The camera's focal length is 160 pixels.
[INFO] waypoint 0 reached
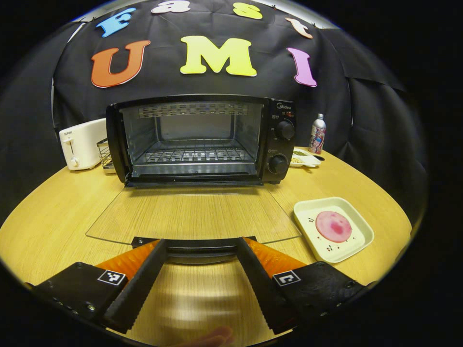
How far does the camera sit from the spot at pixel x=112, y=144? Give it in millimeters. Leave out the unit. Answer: 195
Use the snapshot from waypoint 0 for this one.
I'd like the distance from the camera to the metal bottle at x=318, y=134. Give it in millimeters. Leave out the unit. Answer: 484
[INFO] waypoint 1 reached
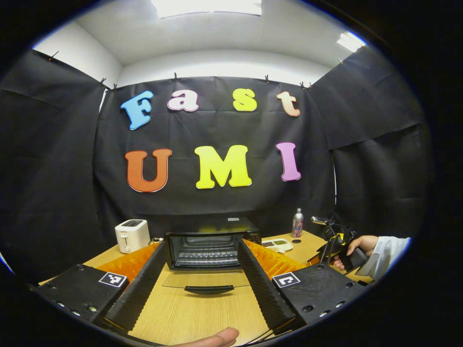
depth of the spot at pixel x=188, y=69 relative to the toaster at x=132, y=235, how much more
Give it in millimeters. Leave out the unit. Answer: 664
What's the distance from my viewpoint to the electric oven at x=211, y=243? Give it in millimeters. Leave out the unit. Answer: 586
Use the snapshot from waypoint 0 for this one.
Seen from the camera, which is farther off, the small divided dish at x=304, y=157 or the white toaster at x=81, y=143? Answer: small divided dish
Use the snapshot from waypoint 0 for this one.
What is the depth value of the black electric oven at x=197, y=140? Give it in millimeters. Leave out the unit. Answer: 398
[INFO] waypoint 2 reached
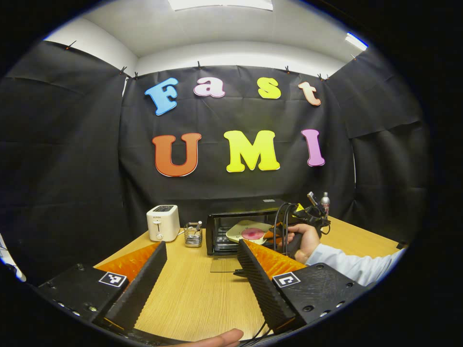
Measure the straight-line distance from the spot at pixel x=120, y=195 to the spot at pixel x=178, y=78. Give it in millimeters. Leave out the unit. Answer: 1004
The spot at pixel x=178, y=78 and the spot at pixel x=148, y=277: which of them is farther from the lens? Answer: spot at pixel x=178, y=78
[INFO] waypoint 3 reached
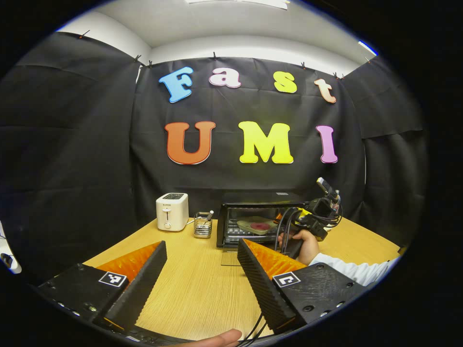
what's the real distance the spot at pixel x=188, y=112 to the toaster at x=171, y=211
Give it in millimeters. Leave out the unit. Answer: 658
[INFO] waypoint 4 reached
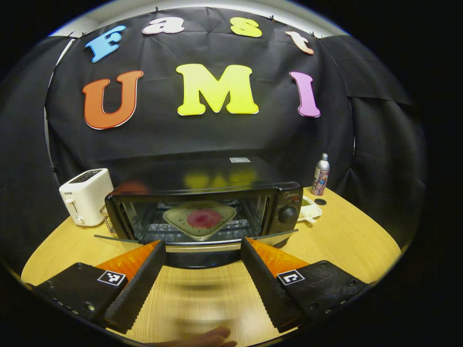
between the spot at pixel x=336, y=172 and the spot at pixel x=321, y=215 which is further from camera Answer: spot at pixel x=336, y=172
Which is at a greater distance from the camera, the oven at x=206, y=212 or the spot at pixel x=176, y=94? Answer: spot at pixel x=176, y=94
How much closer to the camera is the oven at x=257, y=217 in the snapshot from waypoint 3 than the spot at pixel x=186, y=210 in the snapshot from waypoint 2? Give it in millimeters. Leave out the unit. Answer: 174
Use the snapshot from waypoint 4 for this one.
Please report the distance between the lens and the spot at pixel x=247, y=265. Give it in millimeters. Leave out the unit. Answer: 112
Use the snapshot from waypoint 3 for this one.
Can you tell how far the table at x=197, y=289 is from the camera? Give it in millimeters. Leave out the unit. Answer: 249
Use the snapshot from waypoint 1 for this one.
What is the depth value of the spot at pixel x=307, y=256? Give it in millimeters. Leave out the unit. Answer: 475
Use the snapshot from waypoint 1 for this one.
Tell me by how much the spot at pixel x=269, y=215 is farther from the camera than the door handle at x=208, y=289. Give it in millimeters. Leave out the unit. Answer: 569
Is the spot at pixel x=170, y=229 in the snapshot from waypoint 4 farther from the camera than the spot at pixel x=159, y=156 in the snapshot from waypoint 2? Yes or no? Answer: No
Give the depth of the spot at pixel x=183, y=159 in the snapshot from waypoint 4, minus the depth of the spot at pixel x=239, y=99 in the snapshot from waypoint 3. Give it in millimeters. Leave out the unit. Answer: -341
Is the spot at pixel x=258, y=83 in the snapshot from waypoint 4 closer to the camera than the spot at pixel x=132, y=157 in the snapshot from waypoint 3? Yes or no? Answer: Yes
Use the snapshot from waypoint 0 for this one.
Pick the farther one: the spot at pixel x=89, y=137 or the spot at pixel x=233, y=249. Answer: spot at pixel x=89, y=137
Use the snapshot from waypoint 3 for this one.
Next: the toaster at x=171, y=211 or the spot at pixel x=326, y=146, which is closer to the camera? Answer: toaster at x=171, y=211
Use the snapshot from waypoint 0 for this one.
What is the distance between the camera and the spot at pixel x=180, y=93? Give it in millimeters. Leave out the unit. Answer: 477
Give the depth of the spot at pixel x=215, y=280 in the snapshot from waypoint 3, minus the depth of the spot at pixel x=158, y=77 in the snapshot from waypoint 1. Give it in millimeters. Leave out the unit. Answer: -762
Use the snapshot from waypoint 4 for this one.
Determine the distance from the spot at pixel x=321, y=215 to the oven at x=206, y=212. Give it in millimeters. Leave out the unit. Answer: 339
